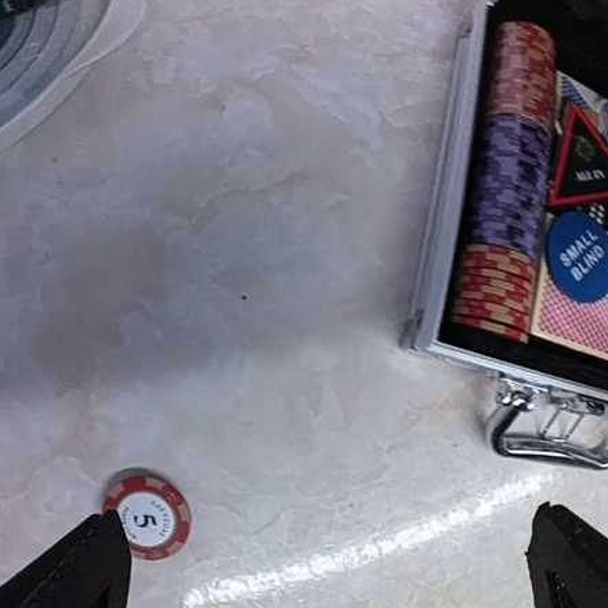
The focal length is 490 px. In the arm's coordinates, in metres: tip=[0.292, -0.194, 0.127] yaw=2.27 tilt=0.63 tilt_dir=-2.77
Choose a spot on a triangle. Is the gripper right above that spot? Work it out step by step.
Triangle: at (590, 176)
Where the gripper would land: (264, 451)
Gap right in the picture ~ 0.165 m
Gap up in the picture ~ 0.129 m
Picture right, in the arm's axes = (cos(yaw), sin(yaw)) = (cos(2.27), sin(2.27)) = (-0.644, 0.765)
Picture up, in the arm's axes = (-sin(yaw), cos(yaw)) = (-0.765, -0.644)
Move = gap right * picture right + gap up * picture up = 0.165 * (-0.644, 0.765) + 0.129 * (-0.765, -0.644) = (-0.205, 0.043) m
Target = tip + move = (0.292, -0.194) + (-0.205, 0.043) = (0.087, -0.151) m
Length of the move = sqrt((-0.205)**2 + 0.043**2) = 0.209 m
Lined up (within 0.02 m)? 0.209 >= 0.02, so no
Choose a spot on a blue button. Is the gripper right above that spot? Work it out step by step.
Blue button: at (582, 263)
Where the gripper would land: (264, 451)
Gap right in the picture ~ 0.157 m
Gap up in the picture ~ 0.085 m
Picture right, in the arm's axes = (cos(yaw), sin(yaw)) = (cos(2.27), sin(2.27)) = (-0.644, 0.765)
Picture up, in the arm's axes = (-sin(yaw), cos(yaw)) = (-0.765, -0.644)
Move = gap right * picture right + gap up * picture up = 0.157 * (-0.644, 0.765) + 0.085 * (-0.765, -0.644) = (-0.166, 0.065) m
Target = tip + move = (0.292, -0.194) + (-0.166, 0.065) = (0.126, -0.129) m
Length of the move = sqrt((-0.166)**2 + 0.065**2) = 0.178 m
Lined up (within 0.02 m)? 0.178 >= 0.02, so no
